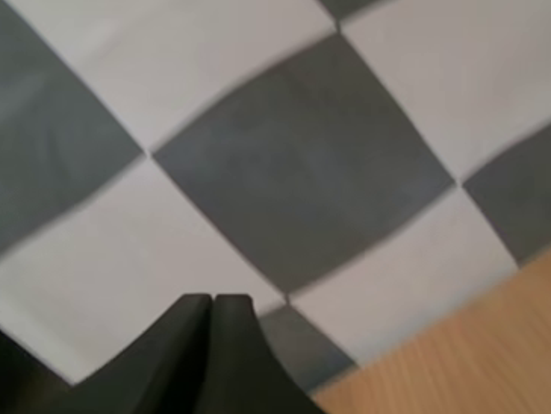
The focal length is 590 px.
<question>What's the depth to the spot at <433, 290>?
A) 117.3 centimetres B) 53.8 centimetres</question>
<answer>B</answer>
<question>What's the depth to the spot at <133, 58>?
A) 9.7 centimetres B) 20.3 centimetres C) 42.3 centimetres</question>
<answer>C</answer>
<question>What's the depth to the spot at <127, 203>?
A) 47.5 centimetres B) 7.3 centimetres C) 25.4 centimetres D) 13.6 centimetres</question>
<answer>A</answer>
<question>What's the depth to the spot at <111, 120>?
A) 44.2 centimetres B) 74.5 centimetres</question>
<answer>A</answer>
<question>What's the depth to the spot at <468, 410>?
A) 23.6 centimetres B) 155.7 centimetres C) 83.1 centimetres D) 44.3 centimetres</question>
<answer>D</answer>
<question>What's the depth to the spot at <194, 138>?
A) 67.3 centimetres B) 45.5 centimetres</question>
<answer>B</answer>
